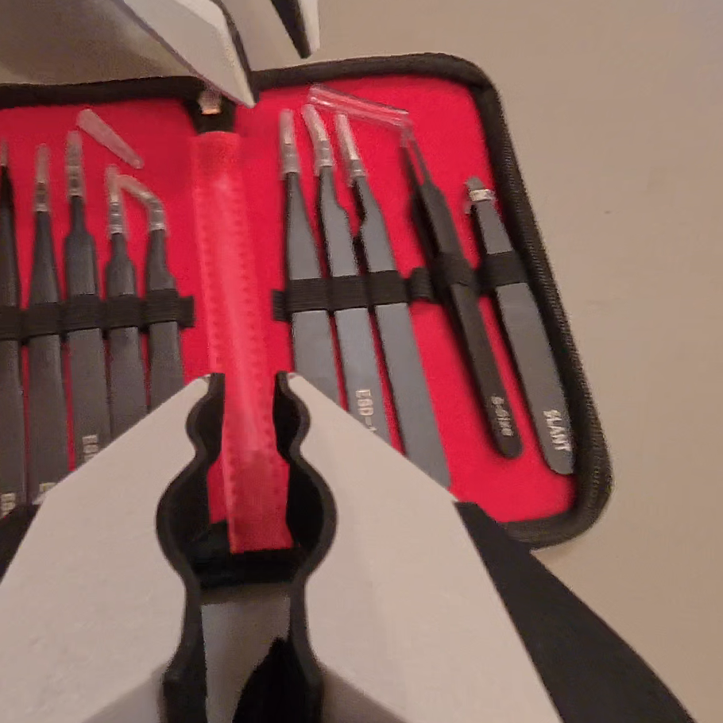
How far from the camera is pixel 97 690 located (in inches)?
2.34

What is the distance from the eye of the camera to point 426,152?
0.726 ft

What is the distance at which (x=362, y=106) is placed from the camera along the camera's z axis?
0.726ft

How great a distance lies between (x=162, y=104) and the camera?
0.216 metres

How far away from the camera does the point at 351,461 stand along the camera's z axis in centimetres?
10.3

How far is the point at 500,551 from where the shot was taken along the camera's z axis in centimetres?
8.8

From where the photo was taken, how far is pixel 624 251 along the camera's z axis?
0.223m

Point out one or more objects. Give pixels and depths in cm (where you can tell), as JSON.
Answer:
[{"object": "open black zip case", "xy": [597, 471], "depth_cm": 17.0}, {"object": "loose clear tip cap", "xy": [109, 135]}]
